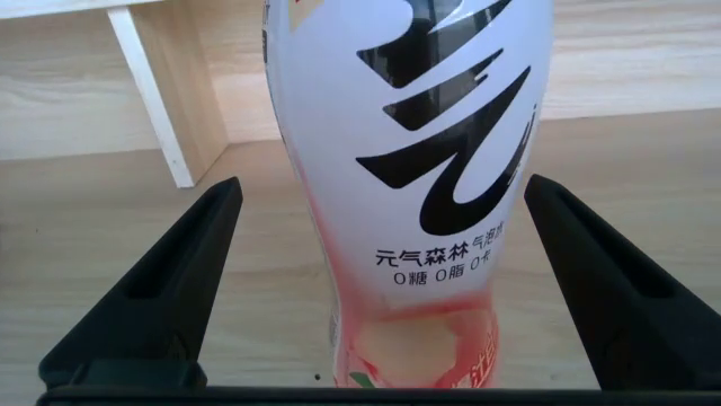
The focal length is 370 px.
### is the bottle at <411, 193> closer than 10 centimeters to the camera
Yes.

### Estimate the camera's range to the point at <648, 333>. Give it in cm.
6.9 centimeters.

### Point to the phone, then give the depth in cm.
Not in frame.

